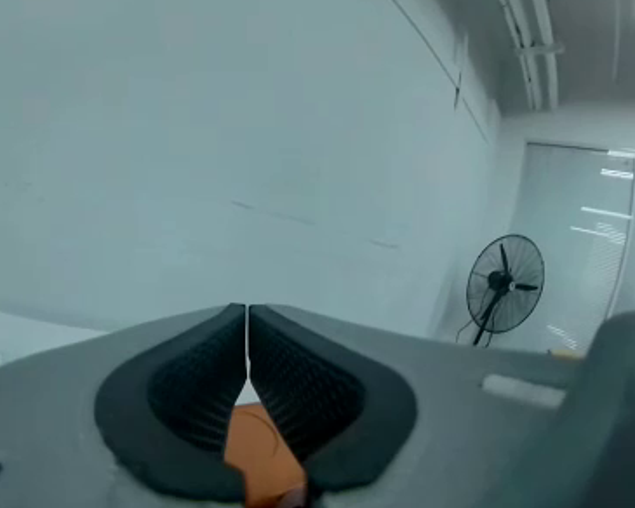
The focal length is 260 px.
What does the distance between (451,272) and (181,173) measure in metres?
2.250

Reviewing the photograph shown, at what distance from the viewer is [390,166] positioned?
3.825ft

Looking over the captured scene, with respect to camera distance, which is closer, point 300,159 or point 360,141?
point 300,159

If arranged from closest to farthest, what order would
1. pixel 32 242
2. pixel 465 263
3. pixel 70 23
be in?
pixel 70 23, pixel 32 242, pixel 465 263

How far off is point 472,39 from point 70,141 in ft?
8.543

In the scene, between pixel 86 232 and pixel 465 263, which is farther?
pixel 465 263

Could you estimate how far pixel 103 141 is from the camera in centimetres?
42.5

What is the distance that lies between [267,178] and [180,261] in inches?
13.97

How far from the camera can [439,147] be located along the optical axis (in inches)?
57.65

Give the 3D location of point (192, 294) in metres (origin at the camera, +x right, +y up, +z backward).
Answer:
(-0.357, -0.134, -0.729)

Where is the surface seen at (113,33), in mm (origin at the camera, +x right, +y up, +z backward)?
(-441, 481, -331)

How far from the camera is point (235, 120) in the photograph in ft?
2.039

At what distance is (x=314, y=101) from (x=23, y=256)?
3.131ft

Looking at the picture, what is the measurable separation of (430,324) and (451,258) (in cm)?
57.9

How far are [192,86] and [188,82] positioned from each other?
13 millimetres

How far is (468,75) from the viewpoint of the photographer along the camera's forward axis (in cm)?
160.4

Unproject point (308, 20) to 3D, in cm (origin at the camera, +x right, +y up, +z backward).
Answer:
(1.6, 74.6, -64.6)

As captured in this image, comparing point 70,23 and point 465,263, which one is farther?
point 465,263

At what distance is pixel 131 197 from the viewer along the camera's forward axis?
1.701 ft

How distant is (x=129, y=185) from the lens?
1.654 ft

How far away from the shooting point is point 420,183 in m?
1.407

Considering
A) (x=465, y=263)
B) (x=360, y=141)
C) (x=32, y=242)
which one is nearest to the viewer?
(x=32, y=242)

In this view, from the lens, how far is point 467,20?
1477 millimetres
